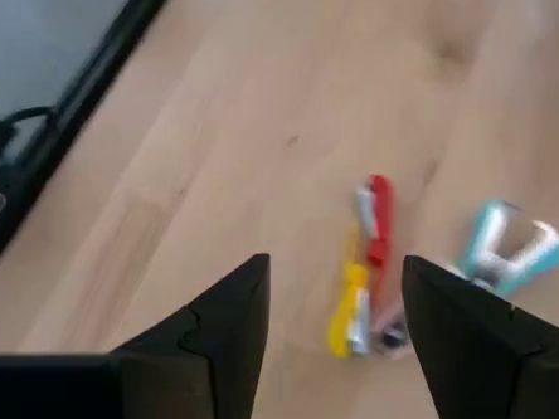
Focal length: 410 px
Q: Find out if the yellow stapler at (x=349, y=313) is farther than 30 cm from the camera
A: No
Q: If you measured from the camera, how much farther would the point at (x=64, y=341) be than the pale claw-shaped staple remover at (x=514, y=271)?
A: About 5 cm
Q: In terms of distance from the camera, does the red stapler at (x=377, y=229) exceed the point at (x=358, y=24)?
A: No
Q: Depth reading at the point at (x=32, y=339)?
A: About 26 cm
Q: Compute the depth of the point at (x=390, y=185) in camera coordinates.
A: About 24 cm
Q: How far into the scene is the point at (x=393, y=263), counting from the camera?
A: About 23 cm
Q: What's the depth to the point at (x=543, y=62)?
A: About 25 cm
Q: Looking at this photo, what's the depth of the point at (x=111, y=335)?
A: About 25 cm
